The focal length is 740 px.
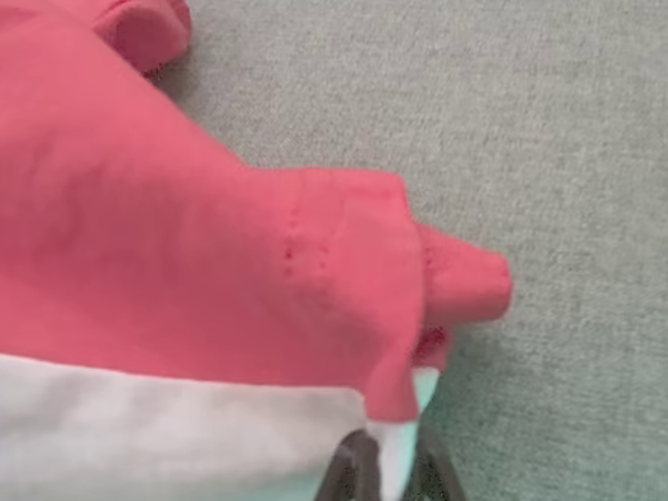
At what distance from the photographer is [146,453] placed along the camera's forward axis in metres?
0.108

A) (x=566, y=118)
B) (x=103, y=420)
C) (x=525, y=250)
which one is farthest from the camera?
(x=566, y=118)

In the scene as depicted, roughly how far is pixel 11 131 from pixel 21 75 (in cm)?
1.5

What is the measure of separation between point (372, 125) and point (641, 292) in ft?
0.261

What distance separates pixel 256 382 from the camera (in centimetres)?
11.6

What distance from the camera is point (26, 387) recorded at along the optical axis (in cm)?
11.4

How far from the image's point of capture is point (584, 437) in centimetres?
11.4

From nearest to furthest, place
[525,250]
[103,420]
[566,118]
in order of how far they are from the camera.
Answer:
1. [103,420]
2. [525,250]
3. [566,118]

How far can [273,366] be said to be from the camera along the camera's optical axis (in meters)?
0.115

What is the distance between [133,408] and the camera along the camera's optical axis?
0.363ft

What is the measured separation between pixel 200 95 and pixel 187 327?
0.347 ft

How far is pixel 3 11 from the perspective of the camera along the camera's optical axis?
153 mm

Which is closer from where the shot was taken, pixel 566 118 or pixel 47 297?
pixel 47 297

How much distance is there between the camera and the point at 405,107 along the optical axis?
0.625 feet

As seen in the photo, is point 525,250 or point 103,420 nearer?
point 103,420

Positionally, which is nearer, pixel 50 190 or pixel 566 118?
pixel 50 190

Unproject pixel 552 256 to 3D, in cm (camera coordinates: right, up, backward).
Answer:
(4.3, -0.1, -14.4)

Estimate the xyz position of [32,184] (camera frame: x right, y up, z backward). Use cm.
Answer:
(-4.8, 1.0, -12.6)

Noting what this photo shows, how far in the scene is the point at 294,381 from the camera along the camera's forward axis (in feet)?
0.373

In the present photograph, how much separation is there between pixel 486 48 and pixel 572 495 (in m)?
0.135

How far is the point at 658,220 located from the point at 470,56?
0.078m

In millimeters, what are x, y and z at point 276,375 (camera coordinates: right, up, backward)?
(-9, -19, -115)
